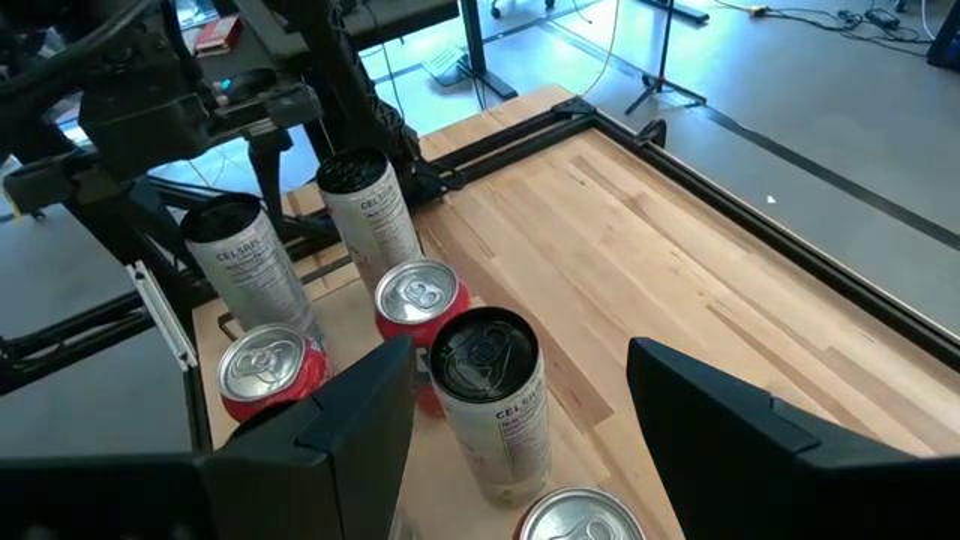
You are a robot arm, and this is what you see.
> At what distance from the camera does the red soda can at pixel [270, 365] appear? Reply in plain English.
In camera coordinates, the red soda can at pixel [270, 365] has a depth of 29.1 cm.
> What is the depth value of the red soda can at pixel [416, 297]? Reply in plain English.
As far as I can tell, the red soda can at pixel [416, 297] is 31.3 cm from the camera.
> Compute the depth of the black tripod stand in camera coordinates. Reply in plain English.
The z-distance from the camera to the black tripod stand is 264.4 cm.
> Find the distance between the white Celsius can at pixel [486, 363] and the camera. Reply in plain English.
The white Celsius can at pixel [486, 363] has a depth from the camera of 23.5 cm.
